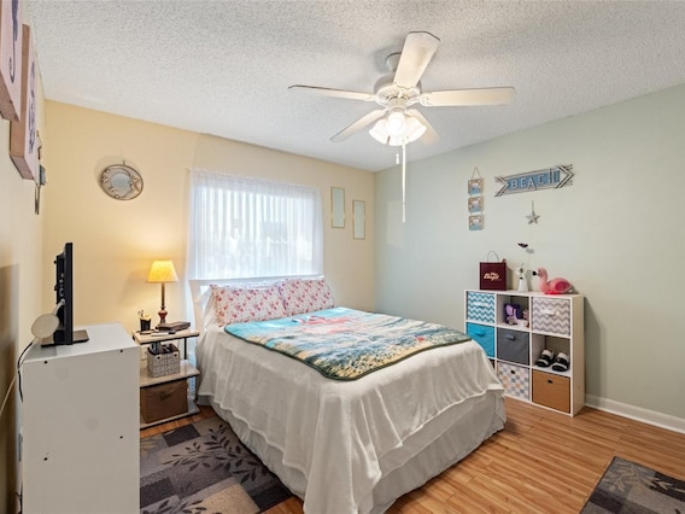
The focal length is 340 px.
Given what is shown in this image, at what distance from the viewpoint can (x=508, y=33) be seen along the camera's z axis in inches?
73.0

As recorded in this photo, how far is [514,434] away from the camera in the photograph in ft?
7.99

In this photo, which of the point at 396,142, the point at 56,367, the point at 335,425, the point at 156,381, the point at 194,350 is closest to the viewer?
the point at 56,367

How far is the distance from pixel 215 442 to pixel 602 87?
3.83 m

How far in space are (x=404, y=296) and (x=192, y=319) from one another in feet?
8.46

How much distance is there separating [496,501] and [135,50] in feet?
10.8

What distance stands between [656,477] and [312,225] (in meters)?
3.64

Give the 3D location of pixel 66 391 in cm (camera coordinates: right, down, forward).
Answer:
(-91, 44, 115)

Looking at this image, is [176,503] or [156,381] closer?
[176,503]

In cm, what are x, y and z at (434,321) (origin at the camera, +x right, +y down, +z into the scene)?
(115, 80, 413)

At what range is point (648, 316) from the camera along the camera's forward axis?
256 centimetres

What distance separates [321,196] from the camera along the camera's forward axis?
4.37 metres

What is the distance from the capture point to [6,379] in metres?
1.29

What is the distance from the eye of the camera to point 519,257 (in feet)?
10.9

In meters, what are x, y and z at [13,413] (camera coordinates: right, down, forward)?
(-1.32, 0.63, 1.41)

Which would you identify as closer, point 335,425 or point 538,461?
point 335,425

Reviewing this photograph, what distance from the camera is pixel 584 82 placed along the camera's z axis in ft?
7.78

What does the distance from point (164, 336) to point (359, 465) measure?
201 centimetres

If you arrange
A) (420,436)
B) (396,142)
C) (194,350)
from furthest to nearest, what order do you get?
(194,350) → (396,142) → (420,436)

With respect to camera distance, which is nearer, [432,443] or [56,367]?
[56,367]

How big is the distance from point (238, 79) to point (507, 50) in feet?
5.79

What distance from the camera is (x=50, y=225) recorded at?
2747 millimetres

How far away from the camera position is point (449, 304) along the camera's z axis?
3.95 m
